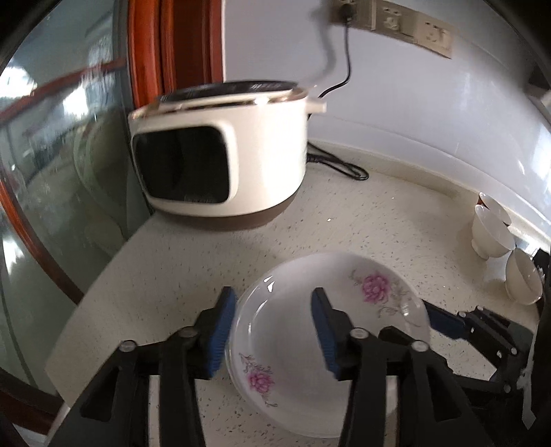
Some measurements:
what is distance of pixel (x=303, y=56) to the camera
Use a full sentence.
The depth of pixel (x=303, y=56) is 11.7 inches.
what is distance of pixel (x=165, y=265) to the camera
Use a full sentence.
The depth of pixel (x=165, y=265) is 8.7 inches.
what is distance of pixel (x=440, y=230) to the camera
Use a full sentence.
The depth of pixel (x=440, y=230) is 10.7 inches.
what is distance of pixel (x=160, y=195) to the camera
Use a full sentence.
The depth of pixel (x=160, y=195) is 8.0 inches.
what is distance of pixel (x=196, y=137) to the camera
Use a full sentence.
The depth of pixel (x=196, y=137) is 6.3 inches.
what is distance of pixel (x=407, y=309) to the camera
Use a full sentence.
The depth of pixel (x=407, y=309) is 5.4 inches.
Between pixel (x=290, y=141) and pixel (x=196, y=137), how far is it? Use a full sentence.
Going straight from pixel (x=196, y=137) to pixel (x=290, y=141) covers 3.9 inches.
